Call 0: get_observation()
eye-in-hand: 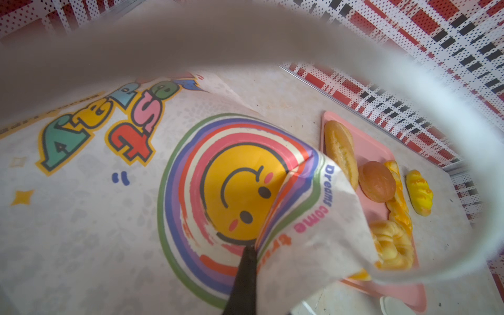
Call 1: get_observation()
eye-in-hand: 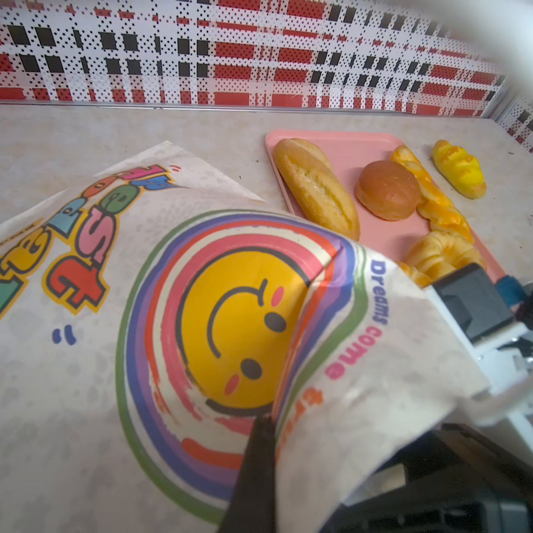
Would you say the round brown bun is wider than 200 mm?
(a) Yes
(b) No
b
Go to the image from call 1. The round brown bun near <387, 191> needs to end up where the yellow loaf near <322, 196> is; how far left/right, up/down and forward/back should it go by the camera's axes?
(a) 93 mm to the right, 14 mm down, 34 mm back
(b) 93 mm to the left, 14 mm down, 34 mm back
b
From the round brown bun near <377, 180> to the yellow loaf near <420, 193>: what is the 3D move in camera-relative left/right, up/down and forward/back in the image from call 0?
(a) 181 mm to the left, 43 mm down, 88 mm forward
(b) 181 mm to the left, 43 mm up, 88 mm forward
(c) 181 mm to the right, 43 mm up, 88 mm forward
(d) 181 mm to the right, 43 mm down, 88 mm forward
d
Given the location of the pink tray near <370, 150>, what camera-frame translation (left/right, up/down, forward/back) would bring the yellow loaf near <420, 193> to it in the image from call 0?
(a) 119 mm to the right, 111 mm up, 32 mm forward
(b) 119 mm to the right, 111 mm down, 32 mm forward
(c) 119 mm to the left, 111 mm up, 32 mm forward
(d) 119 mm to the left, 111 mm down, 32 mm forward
c
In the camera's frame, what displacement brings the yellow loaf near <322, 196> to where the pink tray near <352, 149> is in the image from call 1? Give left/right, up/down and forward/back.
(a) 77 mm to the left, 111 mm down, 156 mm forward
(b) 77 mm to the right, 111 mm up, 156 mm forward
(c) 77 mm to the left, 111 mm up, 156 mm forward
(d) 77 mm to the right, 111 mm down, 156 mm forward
b
